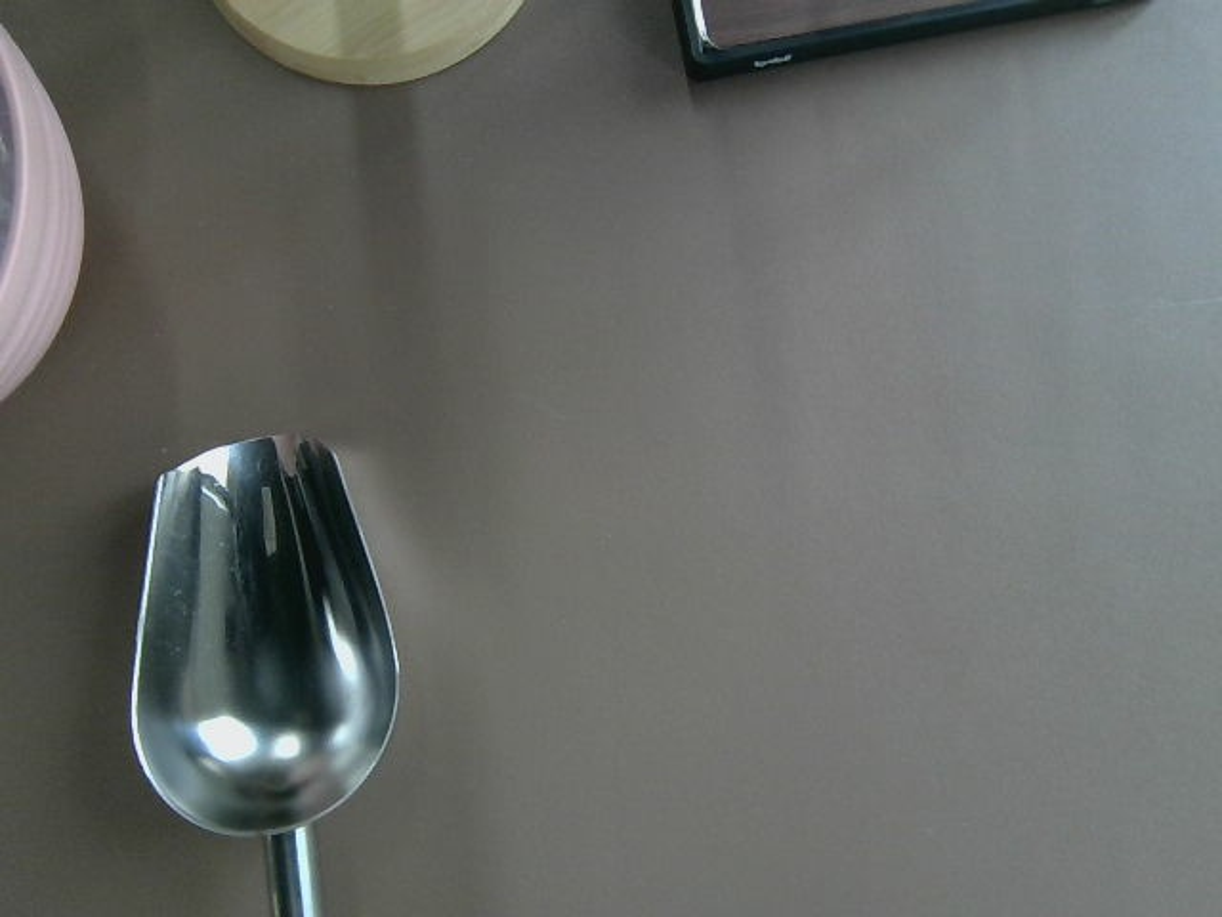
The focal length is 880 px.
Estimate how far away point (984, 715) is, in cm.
36.2
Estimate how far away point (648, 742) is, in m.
0.360
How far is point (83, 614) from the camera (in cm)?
35.7
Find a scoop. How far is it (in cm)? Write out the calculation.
Position in the image: (266, 660)
Edges: (251, 835), (288, 436)
Size in the image = sqrt((288 - 251)^2 + (835 - 436)^2) = 401 px
True size: about 14.9 cm
Depth = focal length * true size / size in the image = 880 * 14.9 / 401 = 32.7 cm
